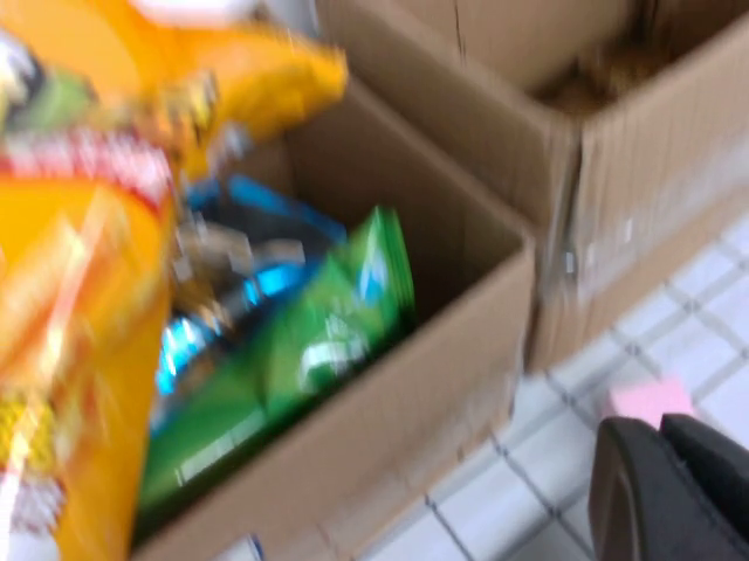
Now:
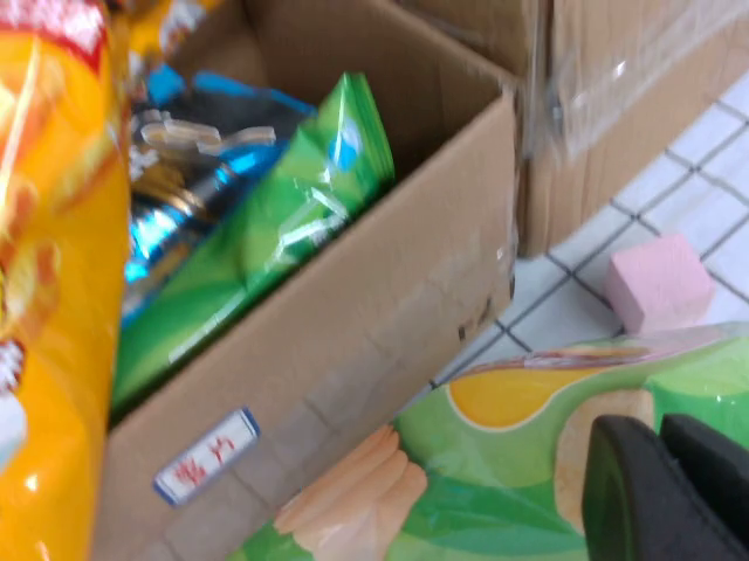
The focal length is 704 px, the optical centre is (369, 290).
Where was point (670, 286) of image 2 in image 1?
hidden
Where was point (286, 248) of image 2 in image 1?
[307, 376]
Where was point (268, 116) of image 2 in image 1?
[298, 232]
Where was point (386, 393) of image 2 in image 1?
[382, 508]
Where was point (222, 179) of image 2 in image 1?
[251, 296]
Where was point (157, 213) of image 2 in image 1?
[185, 323]
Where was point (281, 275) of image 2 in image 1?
[301, 405]
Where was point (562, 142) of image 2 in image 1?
[573, 287]
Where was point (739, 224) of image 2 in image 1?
[730, 366]
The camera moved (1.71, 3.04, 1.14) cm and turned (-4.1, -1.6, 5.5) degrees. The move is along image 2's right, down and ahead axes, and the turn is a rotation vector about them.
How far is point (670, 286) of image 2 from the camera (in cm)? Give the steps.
Same point in image 1: hidden, so can't triangulate
Estimated depth: about 34.6 cm
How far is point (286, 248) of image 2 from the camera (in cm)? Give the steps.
Same point in image 1: (307, 376)
Lens distortion: small
With the camera's turn undone = (307, 376) rotated by (4.1, 1.6, -5.5) degrees = (333, 330)
Parallax in y = 330 - 248 = 82 px
Pixels from centre = 330 - 290 = 40 px
Depth = (focal length * move down - pixels from centre * move ahead) / parallax = (704 * 3.04 - 40 * 1.14) / 82 = (2140.16 - 45.6) / 82 = 2094.56 / 82 = 25.5 cm
